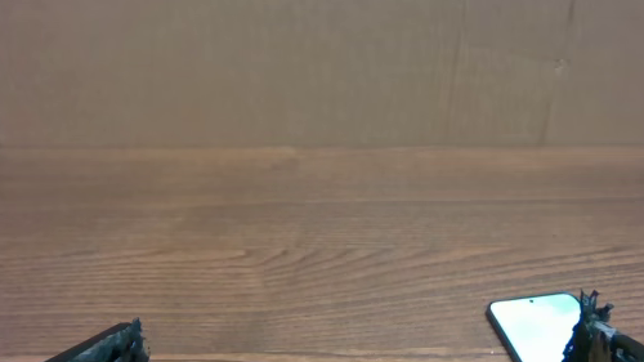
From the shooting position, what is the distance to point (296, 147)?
0.624 metres

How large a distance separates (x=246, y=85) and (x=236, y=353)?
0.395 metres

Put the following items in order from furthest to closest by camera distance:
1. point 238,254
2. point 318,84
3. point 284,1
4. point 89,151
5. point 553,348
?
point 89,151
point 318,84
point 284,1
point 238,254
point 553,348

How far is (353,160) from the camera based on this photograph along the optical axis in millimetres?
578

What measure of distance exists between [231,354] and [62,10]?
0.511m

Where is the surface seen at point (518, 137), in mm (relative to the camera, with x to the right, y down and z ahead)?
(294, -66, 612)

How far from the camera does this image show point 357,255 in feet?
1.287

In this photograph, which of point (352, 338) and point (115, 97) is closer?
point (352, 338)

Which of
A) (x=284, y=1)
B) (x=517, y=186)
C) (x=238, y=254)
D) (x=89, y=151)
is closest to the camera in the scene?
(x=238, y=254)

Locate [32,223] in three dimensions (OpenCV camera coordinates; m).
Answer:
(-0.307, 0.046, 0.460)

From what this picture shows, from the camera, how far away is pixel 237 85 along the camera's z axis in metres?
0.596

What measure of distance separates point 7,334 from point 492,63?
599mm

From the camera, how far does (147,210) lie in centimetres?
47.7

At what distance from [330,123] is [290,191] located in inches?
6.02

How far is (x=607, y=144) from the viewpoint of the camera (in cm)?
60.8

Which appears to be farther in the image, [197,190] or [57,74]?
[57,74]

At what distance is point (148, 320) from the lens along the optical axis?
1.079 ft

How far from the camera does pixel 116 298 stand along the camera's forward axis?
353 millimetres

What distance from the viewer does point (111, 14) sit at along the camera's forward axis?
22.22 inches

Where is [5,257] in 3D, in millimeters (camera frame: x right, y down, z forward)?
(-298, 72, 408)

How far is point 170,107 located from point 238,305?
374mm

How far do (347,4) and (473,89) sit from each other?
20.9 centimetres
